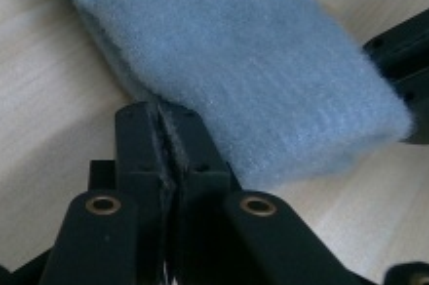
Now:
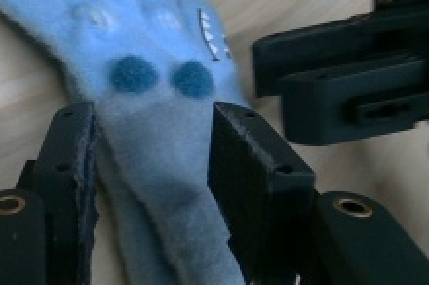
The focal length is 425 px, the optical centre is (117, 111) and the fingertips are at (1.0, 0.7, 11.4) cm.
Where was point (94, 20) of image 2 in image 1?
out of view
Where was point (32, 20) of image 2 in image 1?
out of view
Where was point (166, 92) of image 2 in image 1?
out of view
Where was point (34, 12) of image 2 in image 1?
out of view
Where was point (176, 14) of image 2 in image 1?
out of view
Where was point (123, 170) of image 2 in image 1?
[133, 66]
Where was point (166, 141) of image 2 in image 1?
[178, 27]
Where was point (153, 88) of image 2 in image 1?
out of view
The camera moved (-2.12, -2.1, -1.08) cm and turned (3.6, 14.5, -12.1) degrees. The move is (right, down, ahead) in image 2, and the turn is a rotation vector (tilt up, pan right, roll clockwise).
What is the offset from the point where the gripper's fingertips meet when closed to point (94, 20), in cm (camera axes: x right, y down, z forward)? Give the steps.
Match in image 1: out of view, so can't triangulate
Depth by eye ~ 12.7 cm
Right of the camera = (x - centre x) * depth / focal length = (94 - 117) * 12.7 / 425 = -0.7 cm
Down from the camera = (y - centre y) * depth / focal length = (20 - 111) * 12.7 / 425 = -2.7 cm
From the fingertips = (right, down, depth) - fingertips = (-0.7, -2.7, 12.7) - (1.0, 0.7, 11.4) = (-1.7, -3.4, 1.3) cm
Would the fingertips close on that exact spot? no
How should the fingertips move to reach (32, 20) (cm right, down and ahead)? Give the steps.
Match in image 1: out of view, so can't triangulate
Depth by eye ~ 12.7 cm
Right of the camera = (x - centre x) * depth / focal length = (32 - 117) * 12.7 / 425 = -2.5 cm
Down from the camera = (y - centre y) * depth / focal length = (20 - 111) * 12.7 / 425 = -2.7 cm
From the fingertips = (right, down, depth) - fingertips = (-2.5, -2.7, 12.7) - (1.0, 0.7, 11.4) = (-3.5, -3.4, 1.3) cm
Would the fingertips close on that exact spot? no
